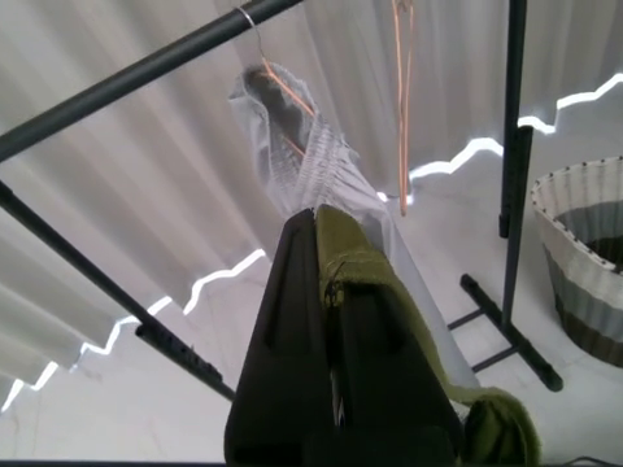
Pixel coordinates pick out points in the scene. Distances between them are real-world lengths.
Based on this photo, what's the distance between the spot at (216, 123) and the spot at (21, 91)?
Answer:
0.50 meters
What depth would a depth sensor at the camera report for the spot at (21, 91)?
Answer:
0.98 meters
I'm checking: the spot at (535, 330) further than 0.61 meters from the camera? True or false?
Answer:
true
